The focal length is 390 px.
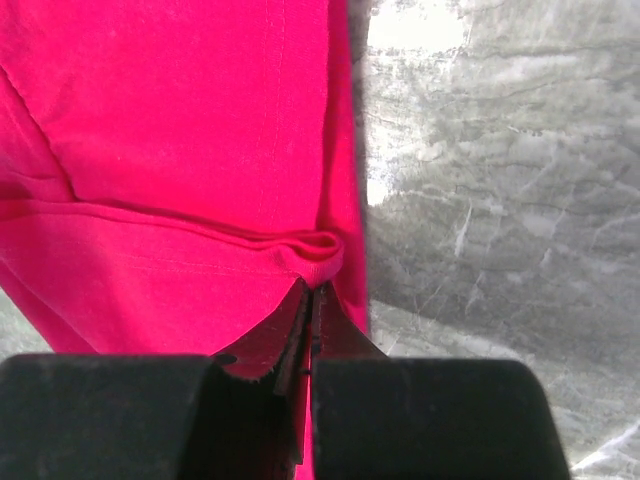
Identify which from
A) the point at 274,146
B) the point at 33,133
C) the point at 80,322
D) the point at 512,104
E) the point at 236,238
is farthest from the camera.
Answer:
the point at 80,322

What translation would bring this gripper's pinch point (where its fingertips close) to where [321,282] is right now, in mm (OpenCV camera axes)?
(3, -3, -13)

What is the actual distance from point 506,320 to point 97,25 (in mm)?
178

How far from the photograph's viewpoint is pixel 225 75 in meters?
0.130

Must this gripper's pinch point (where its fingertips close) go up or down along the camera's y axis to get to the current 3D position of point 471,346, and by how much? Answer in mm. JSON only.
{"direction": "down", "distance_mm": 20}

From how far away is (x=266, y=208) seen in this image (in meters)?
0.145

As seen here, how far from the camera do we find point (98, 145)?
16.8 cm

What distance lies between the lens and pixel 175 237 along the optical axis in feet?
0.552

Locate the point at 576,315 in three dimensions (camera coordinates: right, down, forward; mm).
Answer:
(76, 24, 118)

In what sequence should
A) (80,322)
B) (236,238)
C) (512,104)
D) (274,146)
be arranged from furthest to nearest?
(80,322)
(236,238)
(274,146)
(512,104)

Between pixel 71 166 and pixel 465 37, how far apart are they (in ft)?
0.582

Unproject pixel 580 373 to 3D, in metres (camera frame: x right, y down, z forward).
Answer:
(0.082, 0.044, 0.126)

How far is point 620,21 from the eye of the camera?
8.6 cm

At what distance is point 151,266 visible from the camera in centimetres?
18.3

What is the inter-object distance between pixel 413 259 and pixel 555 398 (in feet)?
0.224

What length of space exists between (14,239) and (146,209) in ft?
0.316

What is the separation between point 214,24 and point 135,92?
4.8cm

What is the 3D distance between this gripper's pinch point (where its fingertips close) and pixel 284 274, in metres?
0.012

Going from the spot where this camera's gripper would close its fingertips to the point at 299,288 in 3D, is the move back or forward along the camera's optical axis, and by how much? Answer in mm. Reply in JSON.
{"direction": "back", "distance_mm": 20}

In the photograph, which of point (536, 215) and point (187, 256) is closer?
point (536, 215)

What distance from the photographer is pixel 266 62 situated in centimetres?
12.2

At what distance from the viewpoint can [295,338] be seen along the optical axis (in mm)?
91

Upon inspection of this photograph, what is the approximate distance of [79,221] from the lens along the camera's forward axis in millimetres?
192

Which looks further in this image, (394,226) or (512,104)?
(394,226)

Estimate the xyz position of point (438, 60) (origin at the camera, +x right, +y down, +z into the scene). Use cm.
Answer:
(3.0, -4.8, 10.5)

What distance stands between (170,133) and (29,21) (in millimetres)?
74
